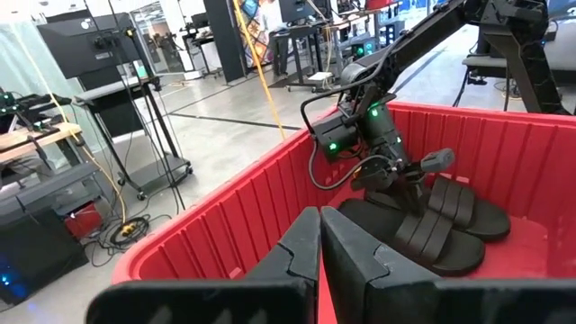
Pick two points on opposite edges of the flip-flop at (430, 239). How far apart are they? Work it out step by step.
Physical span ≈ 21.3 cm
Opposite edges: (369, 202), (476, 268)
Apparent span = √((476 − 369)² + (268 − 202)²) = 126 px
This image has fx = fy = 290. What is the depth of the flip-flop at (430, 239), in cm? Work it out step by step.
Distance = focal length × physical span ÷ apparent span = 290 × 21.3 ÷ 126 = 49.0 cm
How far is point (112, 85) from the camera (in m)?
2.281
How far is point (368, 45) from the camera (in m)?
5.234
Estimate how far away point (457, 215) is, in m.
0.518
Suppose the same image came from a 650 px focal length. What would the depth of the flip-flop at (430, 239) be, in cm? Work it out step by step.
Distance = focal length × physical span ÷ apparent span = 650 × 21.3 ÷ 126 = 109.9 cm
